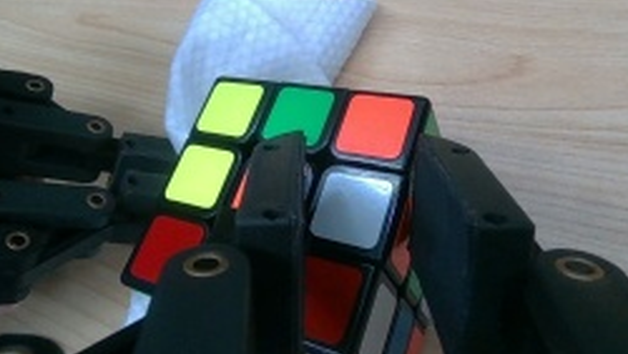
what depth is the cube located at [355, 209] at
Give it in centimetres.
9.2 centimetres, roughly.
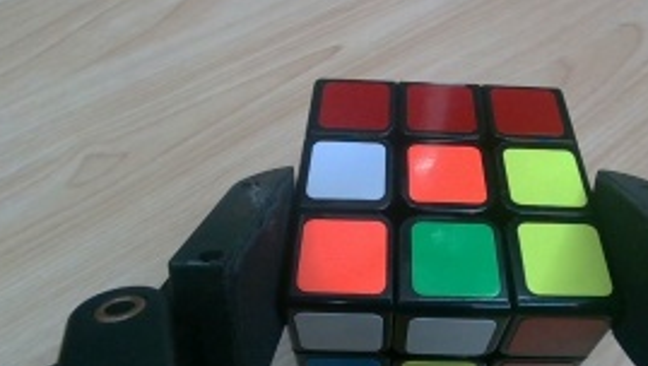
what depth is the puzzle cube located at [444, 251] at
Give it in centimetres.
8.8 centimetres, roughly.
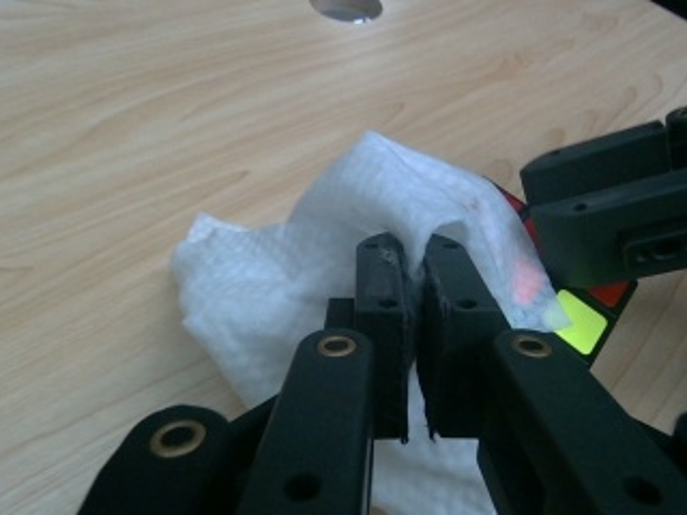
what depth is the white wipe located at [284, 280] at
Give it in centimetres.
12.2 centimetres, roughly.
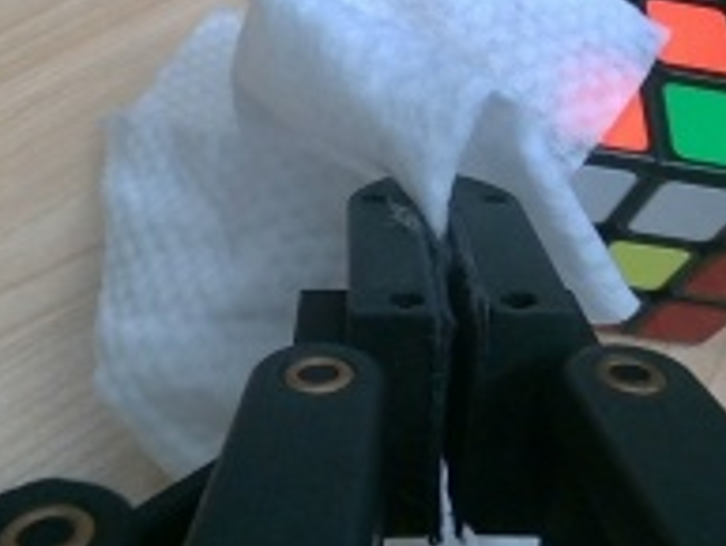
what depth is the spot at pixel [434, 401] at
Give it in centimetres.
7.8 centimetres, roughly.
